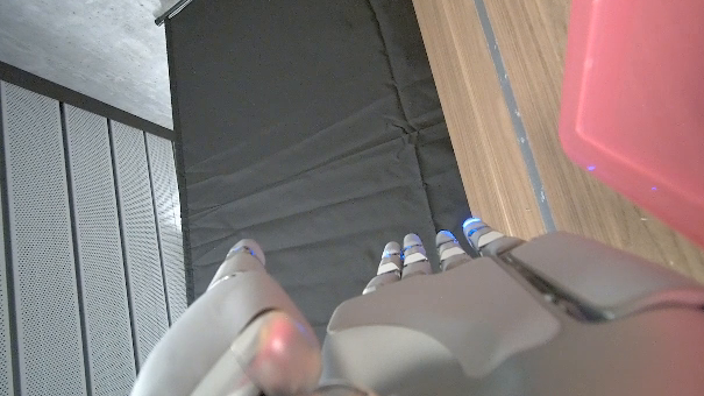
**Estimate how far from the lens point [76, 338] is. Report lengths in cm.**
102.9

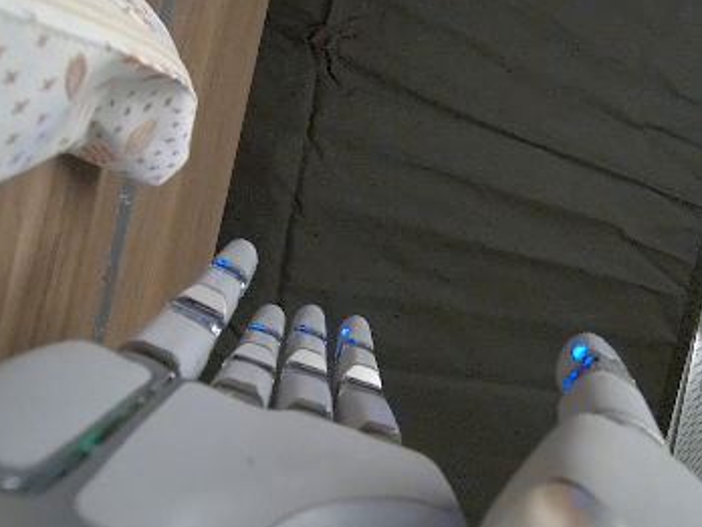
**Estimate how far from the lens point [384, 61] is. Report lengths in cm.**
66.9

